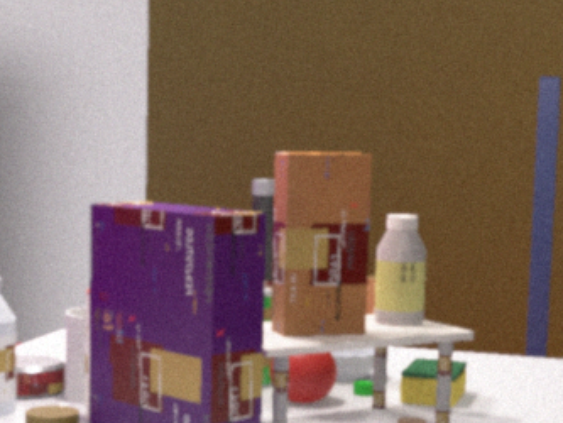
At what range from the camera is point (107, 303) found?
114.3cm

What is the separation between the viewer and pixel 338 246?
47.68 inches

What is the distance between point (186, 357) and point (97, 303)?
12.5cm

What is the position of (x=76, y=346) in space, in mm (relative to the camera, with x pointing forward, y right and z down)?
(1333, -215, 141)

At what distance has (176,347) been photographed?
1.081 metres

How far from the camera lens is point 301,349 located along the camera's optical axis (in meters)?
1.156

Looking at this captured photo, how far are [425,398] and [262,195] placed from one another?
310 millimetres

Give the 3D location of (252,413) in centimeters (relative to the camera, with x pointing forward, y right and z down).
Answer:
(109.2, -2.5, 17.4)

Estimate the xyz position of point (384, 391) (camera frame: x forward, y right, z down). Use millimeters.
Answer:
(1351, 109, 191)

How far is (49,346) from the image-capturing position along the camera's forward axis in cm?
167.0

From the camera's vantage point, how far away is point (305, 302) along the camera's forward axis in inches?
47.40

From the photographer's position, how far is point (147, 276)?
1.104m

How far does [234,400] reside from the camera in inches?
42.31

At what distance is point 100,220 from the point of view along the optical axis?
1145 millimetres
